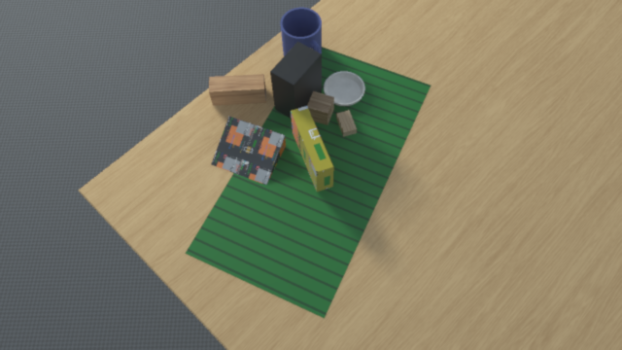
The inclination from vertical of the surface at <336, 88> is 90 degrees.
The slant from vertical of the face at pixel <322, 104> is 90 degrees.
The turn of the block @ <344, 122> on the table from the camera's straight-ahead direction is 14 degrees.
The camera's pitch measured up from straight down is 28 degrees.
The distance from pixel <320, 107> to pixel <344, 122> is 53 mm.
